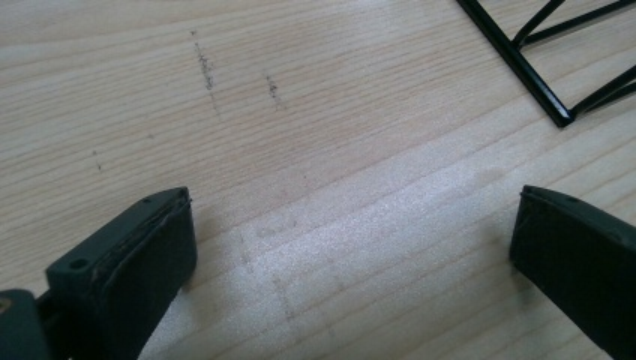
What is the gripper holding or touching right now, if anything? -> Nothing is held between its fingers.
Checking: how far is the surface at (147, 234) from my camera right now? In cm, please. Just the number. -> 6.7
Depth of the point at (533, 77) from the viewer? In cm, please. Just the number. -> 11.4
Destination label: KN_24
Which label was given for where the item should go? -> The destination label is KN_24.
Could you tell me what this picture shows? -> Two dark gripper fingers are open above a light wood-grain surface with some dark scuff marks, and part of a black wire frame is at the top right.
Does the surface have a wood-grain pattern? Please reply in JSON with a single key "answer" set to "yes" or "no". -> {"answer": "yes"}
